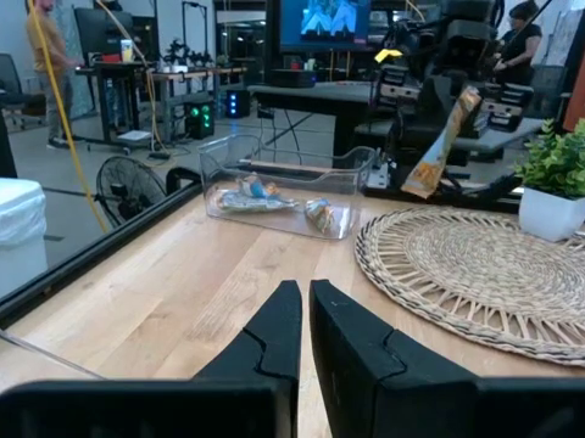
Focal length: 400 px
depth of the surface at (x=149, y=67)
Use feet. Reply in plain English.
From where the picture was taken, the surface at (x=149, y=67) is about 13 ft away.
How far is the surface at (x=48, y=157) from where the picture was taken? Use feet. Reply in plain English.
The distance between the lens and the surface at (x=48, y=157) is 13 ft.
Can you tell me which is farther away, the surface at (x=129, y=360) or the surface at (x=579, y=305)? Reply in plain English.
Between the surface at (x=129, y=360) and the surface at (x=579, y=305), the object deeper in the scene is the surface at (x=579, y=305).
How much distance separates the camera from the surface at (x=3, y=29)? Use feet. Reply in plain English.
The picture puts the surface at (x=3, y=29) at a depth of 13 ft.
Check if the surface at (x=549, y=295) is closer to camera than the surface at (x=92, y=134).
Yes.
